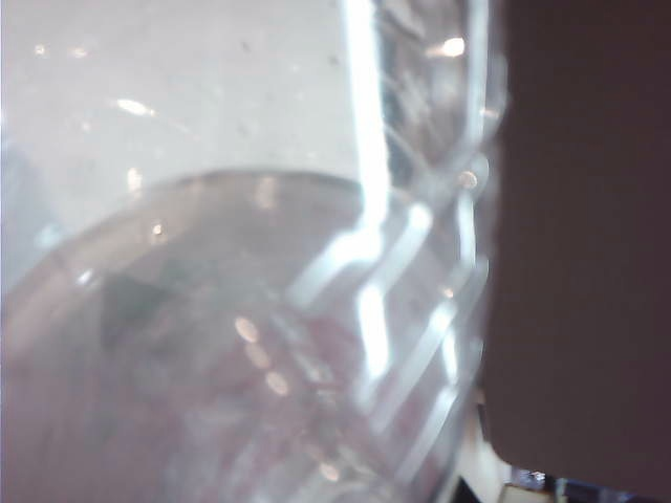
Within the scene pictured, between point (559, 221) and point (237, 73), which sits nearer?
point (237, 73)

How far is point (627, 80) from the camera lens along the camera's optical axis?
428 millimetres

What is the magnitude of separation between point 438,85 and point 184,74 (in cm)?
29.7

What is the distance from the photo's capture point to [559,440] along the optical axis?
59.4cm

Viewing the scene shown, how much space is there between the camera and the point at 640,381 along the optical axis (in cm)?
51.4

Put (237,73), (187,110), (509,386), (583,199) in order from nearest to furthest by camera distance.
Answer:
1. (187,110)
2. (237,73)
3. (583,199)
4. (509,386)

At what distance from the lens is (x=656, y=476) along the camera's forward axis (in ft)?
1.77

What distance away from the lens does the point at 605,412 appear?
1.795ft

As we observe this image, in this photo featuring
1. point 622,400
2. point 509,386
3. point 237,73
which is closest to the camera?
point 237,73

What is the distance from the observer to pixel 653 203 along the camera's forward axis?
45.0cm

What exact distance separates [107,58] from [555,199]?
17.13 inches

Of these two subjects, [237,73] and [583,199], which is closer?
[237,73]

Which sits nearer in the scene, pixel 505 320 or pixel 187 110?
pixel 187 110

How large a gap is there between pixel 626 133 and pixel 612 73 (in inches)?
2.19

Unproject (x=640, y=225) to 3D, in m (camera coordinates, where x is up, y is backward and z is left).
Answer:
(0.023, -0.463, -0.288)

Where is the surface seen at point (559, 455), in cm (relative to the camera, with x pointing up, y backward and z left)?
(-25.8, -60.1, -27.3)

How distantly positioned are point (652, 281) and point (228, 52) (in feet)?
1.47

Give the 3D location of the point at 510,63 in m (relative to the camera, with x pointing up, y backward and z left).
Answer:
(0.186, -0.477, -0.168)

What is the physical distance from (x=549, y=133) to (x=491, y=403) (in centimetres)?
35.5

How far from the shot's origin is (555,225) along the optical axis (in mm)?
507

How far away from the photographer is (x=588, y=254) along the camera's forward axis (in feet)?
1.64

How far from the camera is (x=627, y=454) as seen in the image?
549 mm

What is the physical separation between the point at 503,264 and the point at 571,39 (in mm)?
241
